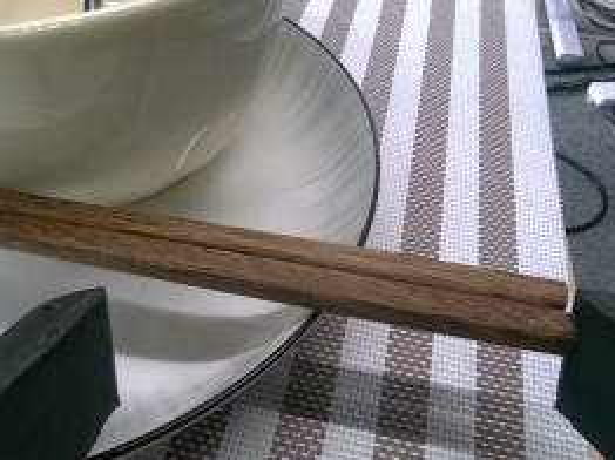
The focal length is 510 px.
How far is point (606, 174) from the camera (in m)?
1.10
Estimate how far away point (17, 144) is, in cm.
9.8
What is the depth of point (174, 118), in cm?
10.7
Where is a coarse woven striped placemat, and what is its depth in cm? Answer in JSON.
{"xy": [395, 451], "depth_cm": 11.5}
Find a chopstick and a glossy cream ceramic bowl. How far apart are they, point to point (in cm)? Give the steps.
Chopstick: pixel (480, 303), depth ≈ 8.3 cm
Glossy cream ceramic bowl: pixel (41, 97), depth ≈ 8.9 cm
Offset in the image plane ≈ 8.3 cm
Depth offset = 8.9 − 8.3 = 0.6 cm
Distance = √(offset in the image plane² + depth offset²) = √(8.3² + 0.6²) = 8.3 cm
